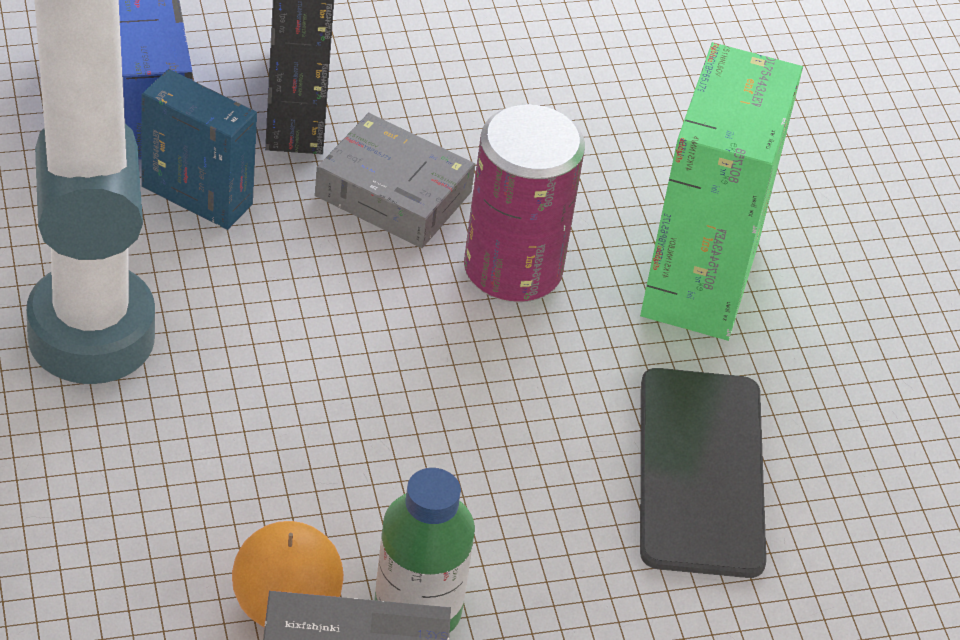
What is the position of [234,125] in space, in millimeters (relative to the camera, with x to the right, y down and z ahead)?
(-157, -124, 1662)

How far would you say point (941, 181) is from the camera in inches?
71.53

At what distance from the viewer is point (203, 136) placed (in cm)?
166.9

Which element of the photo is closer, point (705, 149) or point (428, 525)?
point (428, 525)

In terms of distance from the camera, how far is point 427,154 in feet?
5.72

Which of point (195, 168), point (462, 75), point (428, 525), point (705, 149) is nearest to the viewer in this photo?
point (428, 525)

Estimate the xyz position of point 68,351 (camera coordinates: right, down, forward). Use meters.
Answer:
(-0.252, 0.019, 1.592)

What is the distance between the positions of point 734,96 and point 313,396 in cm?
32.2

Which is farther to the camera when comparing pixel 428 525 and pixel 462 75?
pixel 462 75

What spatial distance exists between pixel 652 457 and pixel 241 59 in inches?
17.45

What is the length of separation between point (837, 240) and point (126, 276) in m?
0.49

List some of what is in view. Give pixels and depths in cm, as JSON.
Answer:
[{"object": "box", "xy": [394, 180], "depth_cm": 172.4}, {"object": "can", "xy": [523, 202], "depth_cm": 162.6}]

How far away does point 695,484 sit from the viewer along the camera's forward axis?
5.248 ft

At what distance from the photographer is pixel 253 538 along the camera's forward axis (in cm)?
148.5

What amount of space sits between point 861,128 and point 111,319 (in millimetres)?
571

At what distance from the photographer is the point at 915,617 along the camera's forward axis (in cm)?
155.7

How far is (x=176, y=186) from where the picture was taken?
5.631 feet

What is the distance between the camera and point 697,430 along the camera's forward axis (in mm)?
1629
